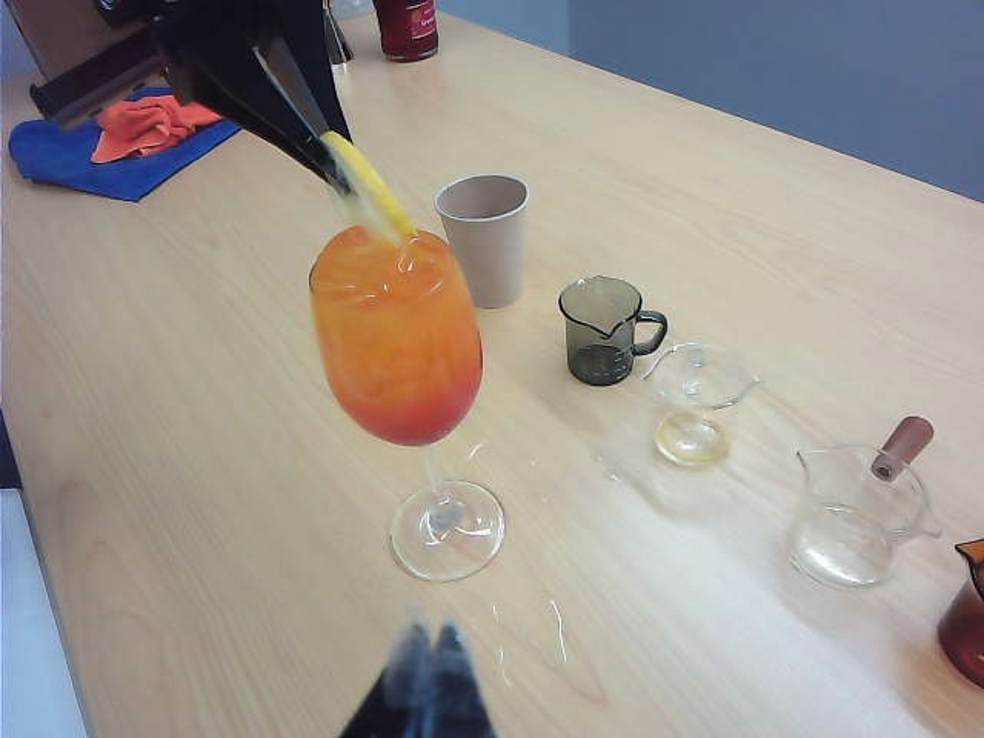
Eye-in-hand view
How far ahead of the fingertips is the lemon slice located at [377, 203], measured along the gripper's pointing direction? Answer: Roughly 23.4 cm ahead of the tips.
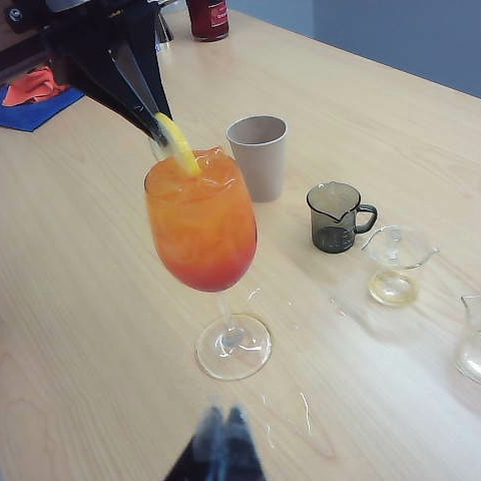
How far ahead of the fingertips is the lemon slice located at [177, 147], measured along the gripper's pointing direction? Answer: Roughly 22.9 cm ahead of the tips.
